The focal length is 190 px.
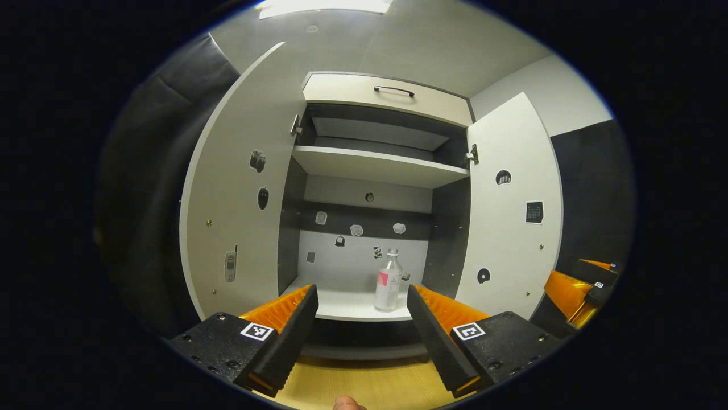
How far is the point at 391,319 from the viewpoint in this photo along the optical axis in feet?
1.23

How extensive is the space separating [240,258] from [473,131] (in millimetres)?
594

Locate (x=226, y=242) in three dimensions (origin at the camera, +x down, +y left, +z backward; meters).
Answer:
(0.045, 0.159, -0.164)

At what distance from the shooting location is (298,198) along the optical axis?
542 millimetres

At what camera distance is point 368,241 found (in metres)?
0.63

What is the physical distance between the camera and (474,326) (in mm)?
61

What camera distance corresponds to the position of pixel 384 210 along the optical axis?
643mm

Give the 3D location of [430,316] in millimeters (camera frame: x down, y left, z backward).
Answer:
(78, -42, -90)

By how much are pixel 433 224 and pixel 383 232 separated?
188mm

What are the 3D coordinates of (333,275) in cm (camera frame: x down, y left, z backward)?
(27.8, 11.2, -61.5)

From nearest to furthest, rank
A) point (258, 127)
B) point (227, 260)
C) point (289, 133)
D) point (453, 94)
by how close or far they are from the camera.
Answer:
point (227, 260) < point (258, 127) < point (289, 133) < point (453, 94)

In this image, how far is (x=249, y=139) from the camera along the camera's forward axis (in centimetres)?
18.8

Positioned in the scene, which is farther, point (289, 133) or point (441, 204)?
point (441, 204)

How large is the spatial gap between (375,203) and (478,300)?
0.48 m

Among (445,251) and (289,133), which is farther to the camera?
(445,251)

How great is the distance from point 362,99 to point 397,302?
65.3cm

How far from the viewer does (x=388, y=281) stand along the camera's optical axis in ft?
1.30

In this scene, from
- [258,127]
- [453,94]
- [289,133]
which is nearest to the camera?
[258,127]

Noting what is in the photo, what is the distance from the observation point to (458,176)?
1.507 ft

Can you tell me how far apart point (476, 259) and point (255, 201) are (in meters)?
0.46

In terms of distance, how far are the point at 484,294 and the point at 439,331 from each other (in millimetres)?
327

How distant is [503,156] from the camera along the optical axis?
0.940ft

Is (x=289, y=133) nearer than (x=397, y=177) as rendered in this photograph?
Yes
